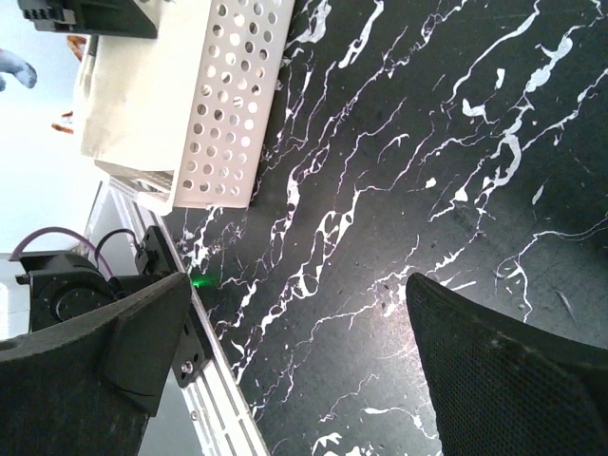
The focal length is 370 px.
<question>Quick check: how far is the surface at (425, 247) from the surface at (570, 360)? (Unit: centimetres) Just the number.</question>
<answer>17.1</answer>
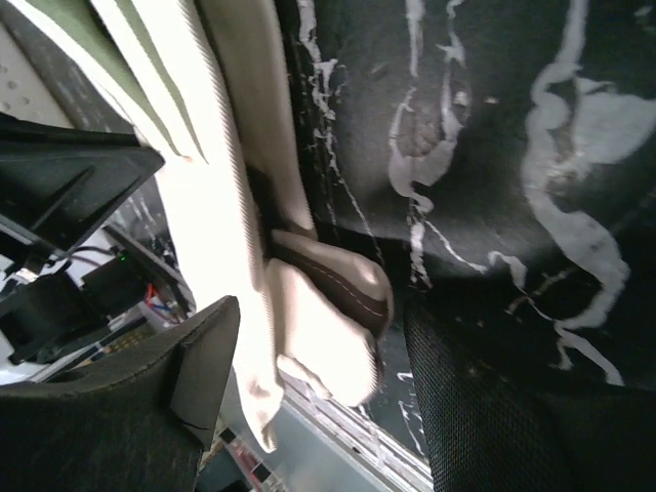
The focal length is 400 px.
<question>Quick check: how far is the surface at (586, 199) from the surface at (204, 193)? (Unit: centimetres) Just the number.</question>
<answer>15.9</answer>
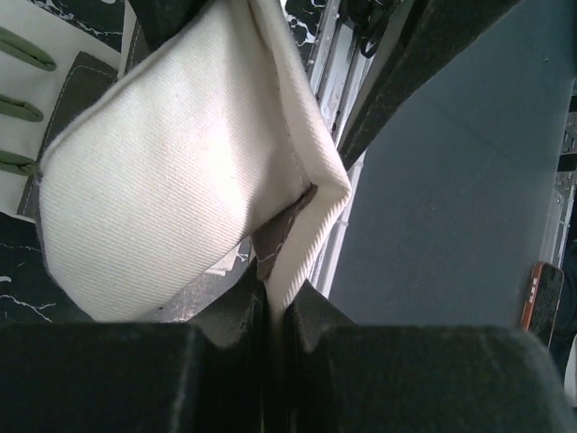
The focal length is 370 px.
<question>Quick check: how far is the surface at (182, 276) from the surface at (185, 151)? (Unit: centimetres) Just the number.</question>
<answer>3.1</answer>
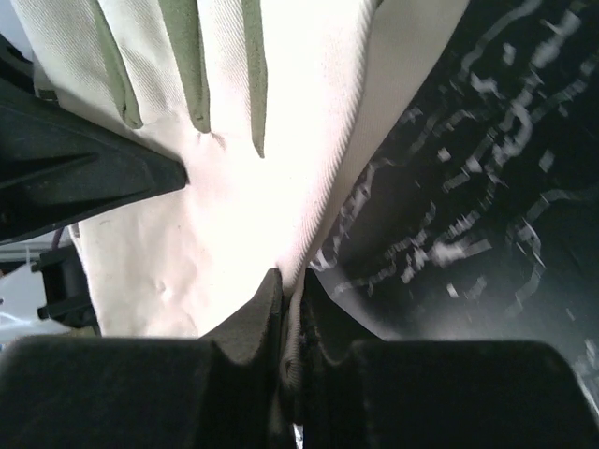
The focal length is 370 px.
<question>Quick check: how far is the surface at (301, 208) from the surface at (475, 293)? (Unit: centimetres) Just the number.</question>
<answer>17.4</answer>
